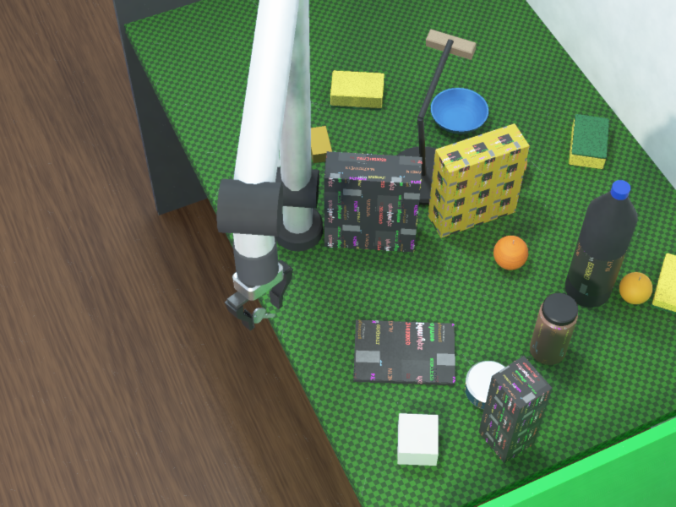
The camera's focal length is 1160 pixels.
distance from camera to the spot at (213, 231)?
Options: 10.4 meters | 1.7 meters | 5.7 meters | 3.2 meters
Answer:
3.2 meters
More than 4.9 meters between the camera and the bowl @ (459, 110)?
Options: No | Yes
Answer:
No
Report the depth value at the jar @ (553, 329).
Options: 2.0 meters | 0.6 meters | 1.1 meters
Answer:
2.0 meters
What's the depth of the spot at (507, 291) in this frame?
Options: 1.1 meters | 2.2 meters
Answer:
2.2 meters
